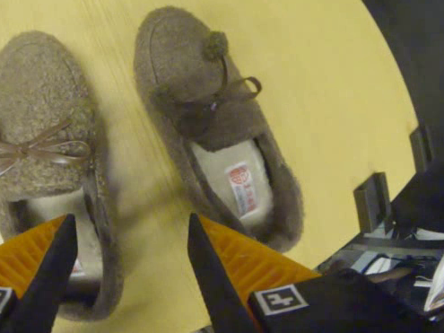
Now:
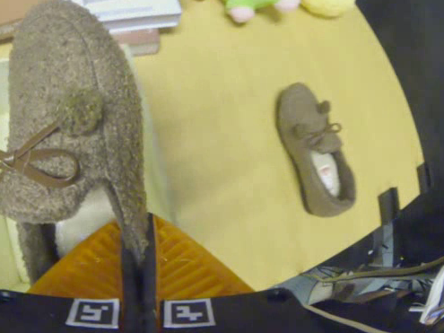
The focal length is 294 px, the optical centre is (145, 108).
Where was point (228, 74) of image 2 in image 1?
[50, 17]
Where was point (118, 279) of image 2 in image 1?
on the gripper
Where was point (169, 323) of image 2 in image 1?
on the gripper
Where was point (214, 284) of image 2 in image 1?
on the gripper
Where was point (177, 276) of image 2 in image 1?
on the gripper
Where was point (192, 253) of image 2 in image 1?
on the gripper
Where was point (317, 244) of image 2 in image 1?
hidden
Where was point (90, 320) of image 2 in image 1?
on the gripper
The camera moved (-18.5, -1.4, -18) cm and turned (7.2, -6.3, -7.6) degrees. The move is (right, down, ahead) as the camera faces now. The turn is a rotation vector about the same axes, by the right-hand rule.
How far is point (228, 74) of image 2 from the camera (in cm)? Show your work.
Same point in image 1: (50, 17)
Lens distortion: too large to triangulate
Estimated depth: about 46.3 cm
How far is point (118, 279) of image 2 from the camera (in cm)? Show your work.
Same point in image 1: it moves with the camera, so can't triangulate
Estimated depth: about 8.5 cm
